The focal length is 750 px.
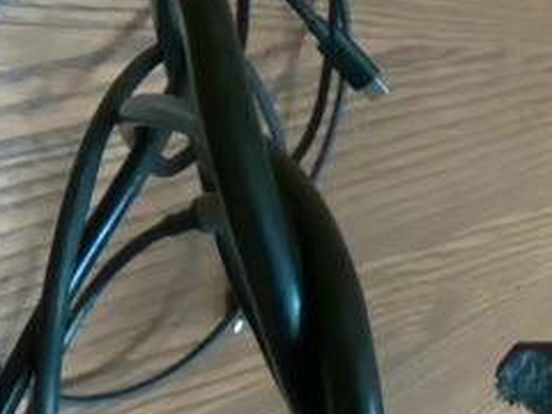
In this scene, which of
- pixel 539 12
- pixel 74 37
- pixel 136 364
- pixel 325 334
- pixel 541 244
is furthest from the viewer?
pixel 541 244

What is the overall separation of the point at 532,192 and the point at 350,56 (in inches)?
10.48

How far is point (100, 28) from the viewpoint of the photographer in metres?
0.262

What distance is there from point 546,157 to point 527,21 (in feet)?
0.400

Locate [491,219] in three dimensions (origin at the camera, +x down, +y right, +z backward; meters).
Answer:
(0.009, 0.152, -0.513)

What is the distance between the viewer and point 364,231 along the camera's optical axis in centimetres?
40.4

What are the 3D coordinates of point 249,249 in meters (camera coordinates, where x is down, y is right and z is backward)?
(0.004, -0.002, -0.069)

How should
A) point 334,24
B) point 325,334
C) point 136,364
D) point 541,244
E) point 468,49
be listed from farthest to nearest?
point 541,244 → point 468,49 → point 334,24 → point 136,364 → point 325,334

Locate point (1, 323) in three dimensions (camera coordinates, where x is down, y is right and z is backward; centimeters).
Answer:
(4.0, -9.2, -26.5)

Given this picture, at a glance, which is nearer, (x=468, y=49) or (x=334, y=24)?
(x=334, y=24)

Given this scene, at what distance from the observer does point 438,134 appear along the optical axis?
433mm

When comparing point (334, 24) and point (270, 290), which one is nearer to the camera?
point (270, 290)

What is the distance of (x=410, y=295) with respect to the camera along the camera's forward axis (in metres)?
0.461

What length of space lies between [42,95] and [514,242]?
1.297 feet

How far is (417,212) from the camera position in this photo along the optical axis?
1.439 ft

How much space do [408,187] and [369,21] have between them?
0.105 meters

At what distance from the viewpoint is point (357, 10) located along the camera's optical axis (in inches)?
13.88

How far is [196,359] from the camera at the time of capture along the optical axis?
337mm

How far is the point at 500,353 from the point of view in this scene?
58.9cm

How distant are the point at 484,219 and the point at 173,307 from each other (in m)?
0.264

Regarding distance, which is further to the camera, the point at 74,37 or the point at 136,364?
the point at 136,364

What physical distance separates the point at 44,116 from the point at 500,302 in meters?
0.407

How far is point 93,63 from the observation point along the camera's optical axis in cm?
26.3
